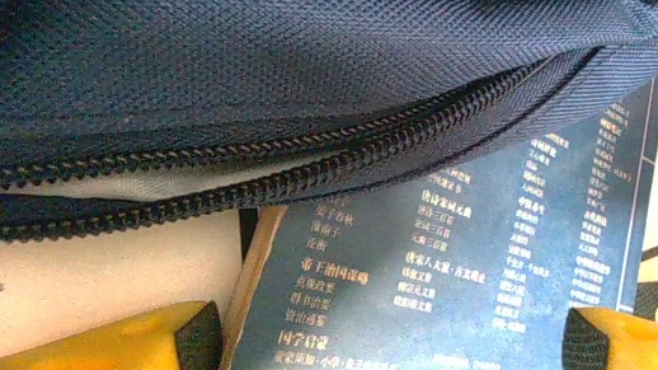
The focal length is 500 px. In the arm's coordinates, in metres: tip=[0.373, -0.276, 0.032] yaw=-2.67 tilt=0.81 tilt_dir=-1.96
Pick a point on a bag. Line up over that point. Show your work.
Bag: pixel (229, 23)
Going straight down, the gripper lands at: (358, 316)
Gap right in the picture ≈ -0.035 m
Gap up in the picture ≈ 0.049 m
Picture right, in the arm's axes = (cos(yaw), sin(yaw)) = (cos(-2.67), sin(-2.67)) = (-0.891, -0.454)
Picture up, in the arm's axes = (-sin(yaw), cos(yaw)) = (0.454, -0.891)
Move = gap right × picture right + gap up × picture up = -0.035 × (-0.891, -0.454) + 0.049 × (0.454, -0.891) = (0.053, -0.028) m
Goal = tip + move = (0.373, -0.276) + (0.053, -0.028) = (0.426, -0.304) m
Length of the move = √(0.053² + (-0.028)²) = 0.060 m
Lined up before moving (within 0.02 m)? 0.060 ≥ 0.02, so no
